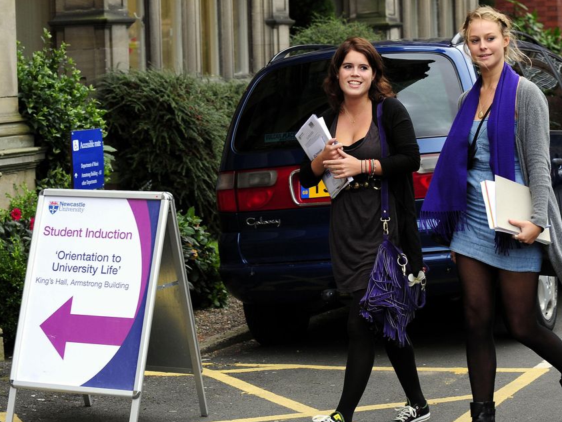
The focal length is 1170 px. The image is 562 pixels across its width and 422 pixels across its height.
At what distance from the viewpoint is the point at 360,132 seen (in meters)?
5.38

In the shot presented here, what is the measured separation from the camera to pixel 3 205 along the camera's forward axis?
9319 mm

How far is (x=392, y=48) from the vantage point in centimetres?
719

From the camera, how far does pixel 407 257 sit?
17.4 ft

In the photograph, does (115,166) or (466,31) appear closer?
(466,31)

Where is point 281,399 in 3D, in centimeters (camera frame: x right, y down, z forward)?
(0, 102, 628)

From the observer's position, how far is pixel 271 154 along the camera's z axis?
7.13 meters

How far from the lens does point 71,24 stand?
38.4 ft

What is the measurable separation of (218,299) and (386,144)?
13.4ft

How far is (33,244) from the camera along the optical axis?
5.91 metres

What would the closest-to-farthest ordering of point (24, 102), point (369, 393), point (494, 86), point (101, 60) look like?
point (494, 86)
point (369, 393)
point (24, 102)
point (101, 60)

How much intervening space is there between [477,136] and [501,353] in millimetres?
2475

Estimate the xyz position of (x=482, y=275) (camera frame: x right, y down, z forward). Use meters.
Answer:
(0.87, 0.28, 5.06)

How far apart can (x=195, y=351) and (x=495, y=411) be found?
1.53 metres

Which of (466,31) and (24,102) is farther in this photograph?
(24,102)

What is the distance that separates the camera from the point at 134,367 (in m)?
5.55

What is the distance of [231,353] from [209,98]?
455 centimetres

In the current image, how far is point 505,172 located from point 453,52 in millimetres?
2286

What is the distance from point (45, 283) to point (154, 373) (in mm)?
1370

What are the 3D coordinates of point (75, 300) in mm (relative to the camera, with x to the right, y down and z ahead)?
(-1012, 442, 5756)

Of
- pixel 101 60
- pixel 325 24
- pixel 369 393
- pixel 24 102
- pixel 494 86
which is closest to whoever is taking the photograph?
pixel 494 86

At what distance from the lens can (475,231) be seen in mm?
5066

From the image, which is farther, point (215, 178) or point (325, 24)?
point (325, 24)
